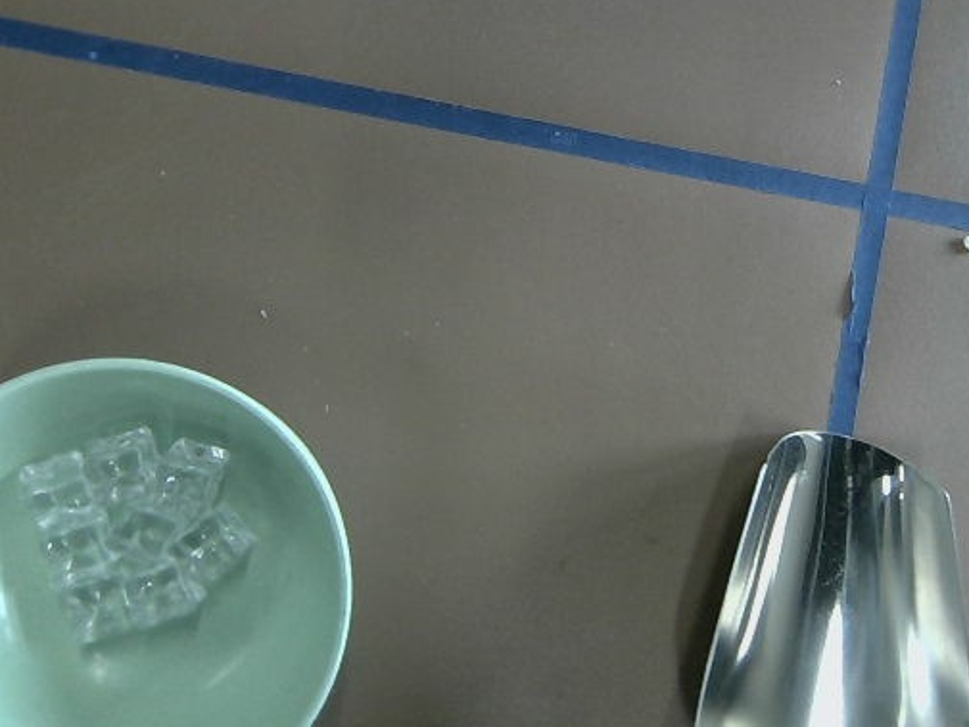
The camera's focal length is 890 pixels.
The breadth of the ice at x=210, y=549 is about 24 mm.
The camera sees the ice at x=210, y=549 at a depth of 300 mm.
